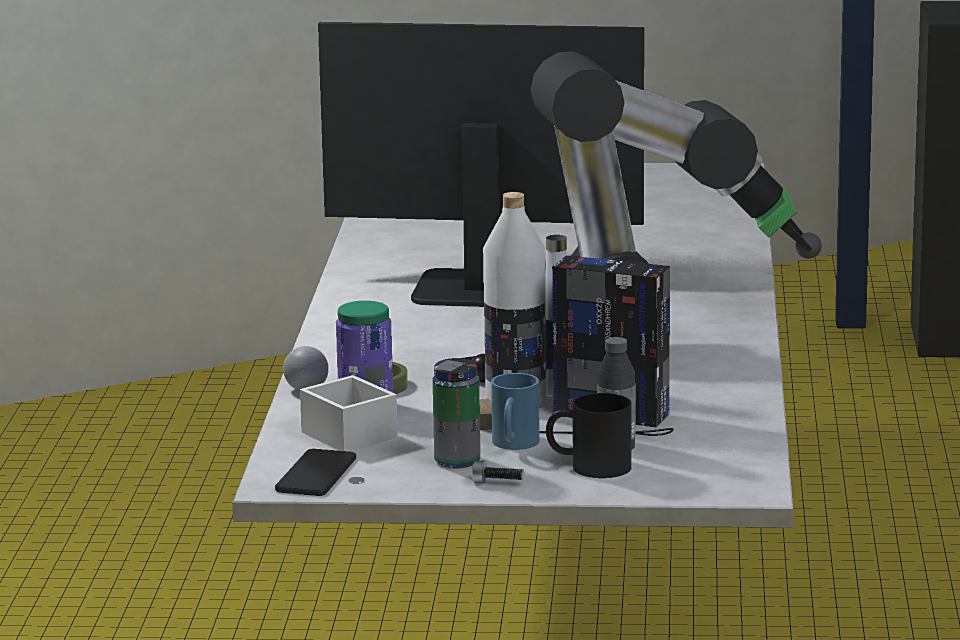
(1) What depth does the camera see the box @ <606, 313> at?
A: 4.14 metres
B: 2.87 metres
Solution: A
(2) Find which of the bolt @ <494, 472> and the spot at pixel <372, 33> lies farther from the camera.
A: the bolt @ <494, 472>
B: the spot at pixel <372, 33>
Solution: B
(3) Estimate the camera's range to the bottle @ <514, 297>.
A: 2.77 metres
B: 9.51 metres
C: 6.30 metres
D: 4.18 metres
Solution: D
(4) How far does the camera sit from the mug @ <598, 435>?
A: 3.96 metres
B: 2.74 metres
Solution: A
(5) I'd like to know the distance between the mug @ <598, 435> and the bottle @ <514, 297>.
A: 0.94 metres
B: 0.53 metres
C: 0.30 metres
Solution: C
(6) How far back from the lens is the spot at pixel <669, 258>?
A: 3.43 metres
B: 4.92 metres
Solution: B
